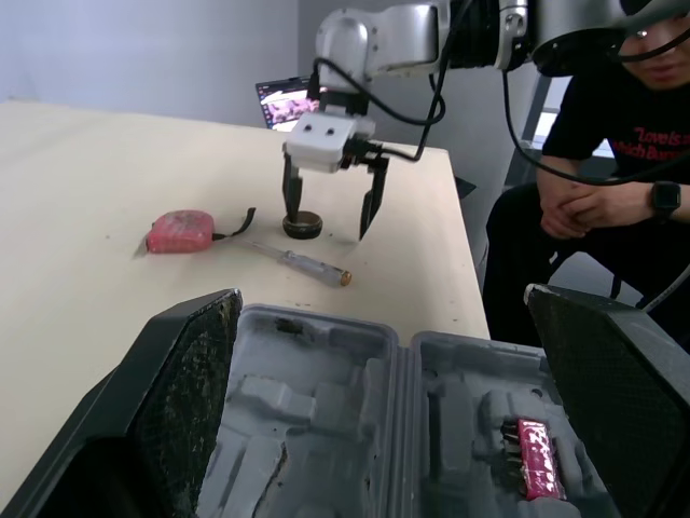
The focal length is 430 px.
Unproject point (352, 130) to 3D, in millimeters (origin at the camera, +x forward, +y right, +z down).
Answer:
(369, 3, -110)

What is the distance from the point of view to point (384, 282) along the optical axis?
38.4cm

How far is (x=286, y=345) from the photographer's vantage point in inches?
11.90

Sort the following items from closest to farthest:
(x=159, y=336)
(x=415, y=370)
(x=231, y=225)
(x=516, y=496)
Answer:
(x=159, y=336)
(x=516, y=496)
(x=415, y=370)
(x=231, y=225)

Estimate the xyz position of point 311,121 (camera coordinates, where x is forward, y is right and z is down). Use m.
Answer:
(0.374, -0.033, -0.119)

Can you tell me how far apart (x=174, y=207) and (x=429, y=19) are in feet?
1.062

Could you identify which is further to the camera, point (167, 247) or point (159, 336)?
point (167, 247)

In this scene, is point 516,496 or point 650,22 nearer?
point 516,496

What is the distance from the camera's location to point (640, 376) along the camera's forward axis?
0.063m

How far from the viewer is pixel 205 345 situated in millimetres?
78

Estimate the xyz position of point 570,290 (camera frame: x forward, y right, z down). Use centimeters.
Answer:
(9.4, 4.9, 0.7)

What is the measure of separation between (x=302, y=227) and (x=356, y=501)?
0.280 m

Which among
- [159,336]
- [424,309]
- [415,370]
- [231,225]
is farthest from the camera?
[231,225]

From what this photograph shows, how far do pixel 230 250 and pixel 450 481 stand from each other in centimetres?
28.2

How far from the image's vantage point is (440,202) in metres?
0.538

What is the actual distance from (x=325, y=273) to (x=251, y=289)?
6.6 cm

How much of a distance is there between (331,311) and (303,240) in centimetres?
11.2

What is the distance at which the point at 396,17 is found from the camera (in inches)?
13.53

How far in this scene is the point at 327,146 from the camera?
356mm

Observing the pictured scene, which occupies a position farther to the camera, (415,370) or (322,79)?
(322,79)

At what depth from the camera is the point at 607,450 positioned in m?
0.072

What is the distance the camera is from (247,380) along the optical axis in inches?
10.51

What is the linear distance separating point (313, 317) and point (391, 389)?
82mm
